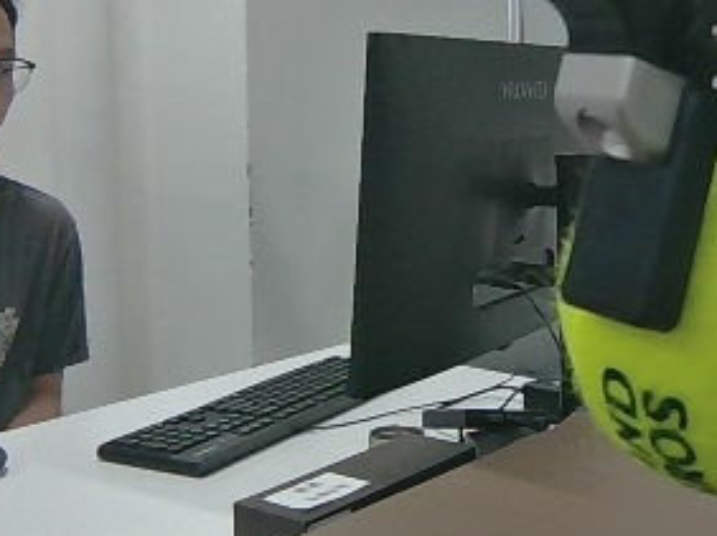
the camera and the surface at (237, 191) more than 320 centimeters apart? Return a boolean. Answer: False
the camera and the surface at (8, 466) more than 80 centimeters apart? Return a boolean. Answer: True
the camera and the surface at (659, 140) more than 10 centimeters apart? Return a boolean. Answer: True
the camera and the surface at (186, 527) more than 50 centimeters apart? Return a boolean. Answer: True
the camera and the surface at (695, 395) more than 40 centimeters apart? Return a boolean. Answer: False
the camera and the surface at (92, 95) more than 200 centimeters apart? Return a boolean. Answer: True
